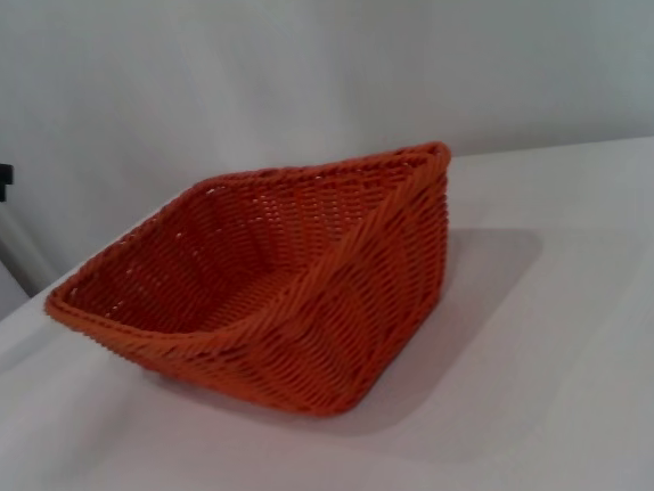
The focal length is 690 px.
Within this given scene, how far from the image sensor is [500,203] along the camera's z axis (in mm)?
535

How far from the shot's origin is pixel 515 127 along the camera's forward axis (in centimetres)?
61.5

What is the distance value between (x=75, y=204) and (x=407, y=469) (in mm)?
1139

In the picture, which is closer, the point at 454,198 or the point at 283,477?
the point at 283,477

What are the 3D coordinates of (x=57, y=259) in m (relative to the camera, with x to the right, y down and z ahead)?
(-0.613, 0.031, 1.586)

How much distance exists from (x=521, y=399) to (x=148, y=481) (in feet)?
0.781

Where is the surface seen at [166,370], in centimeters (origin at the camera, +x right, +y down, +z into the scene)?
(-11.3, 8.9, 49.1)

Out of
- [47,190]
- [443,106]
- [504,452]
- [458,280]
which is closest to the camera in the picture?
[504,452]

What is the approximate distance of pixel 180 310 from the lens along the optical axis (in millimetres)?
582

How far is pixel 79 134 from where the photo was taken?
1154 mm

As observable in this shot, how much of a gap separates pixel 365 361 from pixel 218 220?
0.856 ft

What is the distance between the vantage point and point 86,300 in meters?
0.544

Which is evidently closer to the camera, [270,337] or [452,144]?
[270,337]

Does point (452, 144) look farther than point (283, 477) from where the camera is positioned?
Yes

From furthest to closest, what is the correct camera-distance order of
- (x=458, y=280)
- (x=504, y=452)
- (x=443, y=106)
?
(x=443, y=106), (x=458, y=280), (x=504, y=452)

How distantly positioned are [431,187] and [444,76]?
0.262 metres

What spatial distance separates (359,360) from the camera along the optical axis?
1.284 feet

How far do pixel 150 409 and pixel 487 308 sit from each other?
258mm

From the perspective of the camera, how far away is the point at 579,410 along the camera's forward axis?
32.4 cm

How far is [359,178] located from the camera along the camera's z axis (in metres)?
0.493

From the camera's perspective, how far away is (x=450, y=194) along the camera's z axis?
1.935ft

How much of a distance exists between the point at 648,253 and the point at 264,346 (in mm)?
228

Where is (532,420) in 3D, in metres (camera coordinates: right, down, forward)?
(0.098, 0.084, 0.332)
